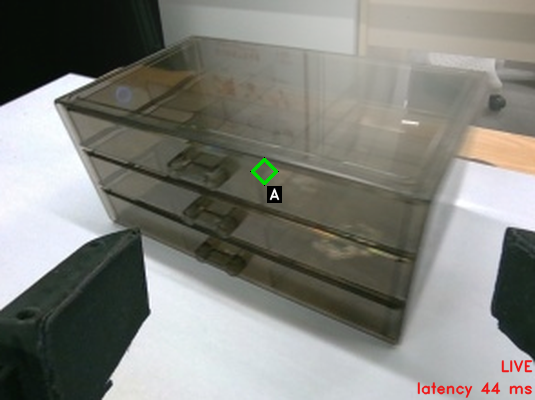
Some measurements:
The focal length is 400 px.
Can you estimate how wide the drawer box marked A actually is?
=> 160mm.
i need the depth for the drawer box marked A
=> 185mm.
